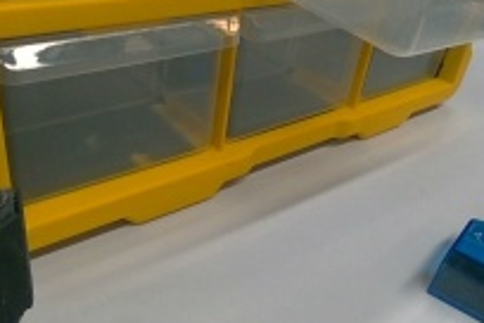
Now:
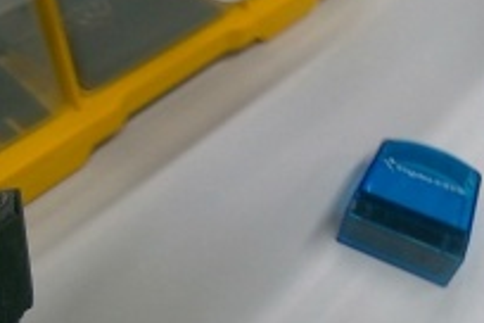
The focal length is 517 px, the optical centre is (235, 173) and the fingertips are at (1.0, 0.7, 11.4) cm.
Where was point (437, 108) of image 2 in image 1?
out of view
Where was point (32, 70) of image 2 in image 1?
[185, 116]
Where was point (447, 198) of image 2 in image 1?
out of view
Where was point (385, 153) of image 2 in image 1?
[473, 228]
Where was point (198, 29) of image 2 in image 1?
[316, 114]
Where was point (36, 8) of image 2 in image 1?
[221, 58]
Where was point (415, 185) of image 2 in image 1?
out of view
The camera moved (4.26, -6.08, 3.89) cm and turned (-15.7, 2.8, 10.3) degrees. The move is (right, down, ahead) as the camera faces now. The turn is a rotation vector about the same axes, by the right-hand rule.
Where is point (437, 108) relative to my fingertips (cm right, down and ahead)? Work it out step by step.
Match in image 1: out of view, so can't triangulate
Estimated depth ≈ 29.5 cm
Right of the camera = (x − centre x) × depth ÷ focal length = (437 − 235) × 29.5 ÷ 517 = 11.5 cm
Down from the camera = (y − centre y) × depth ÷ focal length = (108 − 173) × 29.5 ÷ 517 = -3.7 cm
From the fingertips = (right, down, depth) − fingertips = (11.5, -3.7, 29.5) − (1.0, 0.7, 11.4) = (10.5, -4.4, 18.1) cm
Is that point where the fingertips would close? no
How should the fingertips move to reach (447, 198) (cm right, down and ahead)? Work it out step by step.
Match in image 1: out of view, so can't triangulate
Estimated depth ≈ 22.4 cm
Right of the camera = (x − centre x) × depth ÷ focal length = (447 − 235) × 22.4 ÷ 517 = 9.2 cm
Down from the camera = (y − centre y) × depth ÷ focal length = (198 − 173) × 22.4 ÷ 517 = 1.1 cm
From the fingertips = (right, down, depth) − fingertips = (9.2, 1.1, 22.4) − (1.0, 0.7, 11.4) = (8.2, 0.4, 11.0) cm
Is that point where the fingertips would close? no
